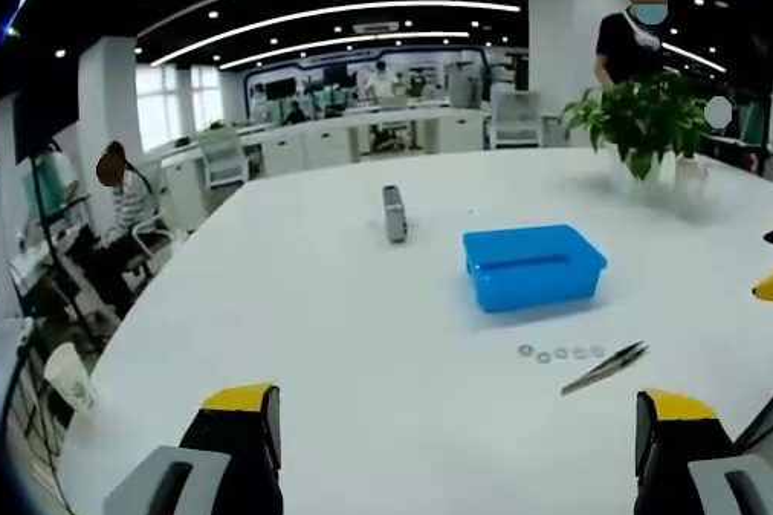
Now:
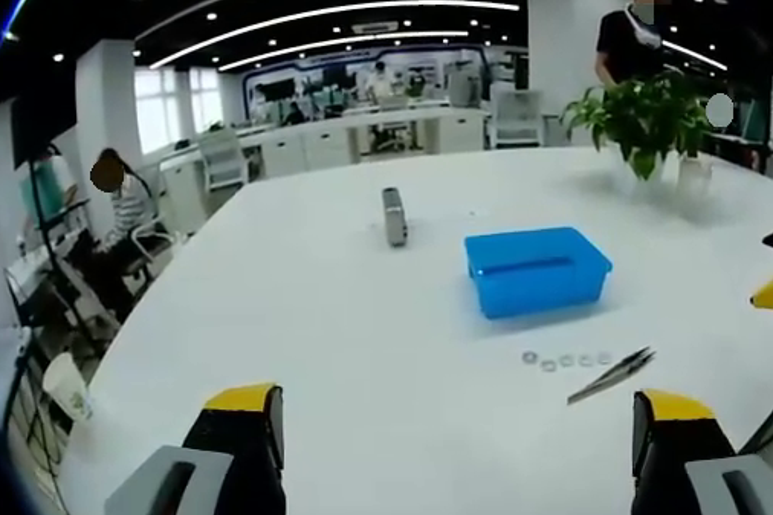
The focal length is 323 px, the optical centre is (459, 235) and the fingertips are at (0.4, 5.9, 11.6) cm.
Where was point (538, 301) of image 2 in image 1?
[534, 296]
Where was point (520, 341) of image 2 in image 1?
[516, 335]
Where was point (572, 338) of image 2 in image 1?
[567, 332]
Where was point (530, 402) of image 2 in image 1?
[526, 396]
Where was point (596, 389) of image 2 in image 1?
[589, 380]
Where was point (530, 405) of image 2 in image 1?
[526, 399]
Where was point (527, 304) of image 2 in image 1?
[524, 300]
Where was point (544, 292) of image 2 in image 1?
[540, 287]
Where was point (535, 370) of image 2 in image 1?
[530, 362]
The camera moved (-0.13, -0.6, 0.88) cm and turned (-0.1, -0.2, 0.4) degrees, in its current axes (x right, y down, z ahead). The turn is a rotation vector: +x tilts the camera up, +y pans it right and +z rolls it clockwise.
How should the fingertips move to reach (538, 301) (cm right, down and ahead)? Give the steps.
Match in image 1: (534, 296)
Lens distortion: small
With the camera's turn undone = (534, 296) rotated by (0.1, 0.2, -0.4) degrees = (536, 295)
Disparity in y = 295 - 301 = -6 px, too small to triangulate
Depth ≈ 36.4 cm
Right of the camera ≈ 9.2 cm
Down from the camera ≈ 7.7 cm
From the fingertips = (right, down, depth) - fingertips = (9.2, 7.7, 36.4) - (0.4, 5.9, 11.6) = (8.8, 1.8, 24.8) cm
Between the fingers? no
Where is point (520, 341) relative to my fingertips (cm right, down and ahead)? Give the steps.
Match in image 1: (516, 335)
Lens distortion: small
With the camera's turn undone = (516, 335) rotated by (0.1, 0.2, -0.4) degrees = (518, 334)
Disparity in y = 334 - 341 = -7 px, too small to triangulate
Depth ≈ 33.0 cm
Right of the camera ≈ 6.5 cm
Down from the camera ≈ 11.4 cm
From the fingertips = (right, down, depth) - fingertips = (6.5, 11.4, 33.0) - (0.4, 5.9, 11.6) = (6.1, 5.5, 21.4) cm
Between the fingers? no
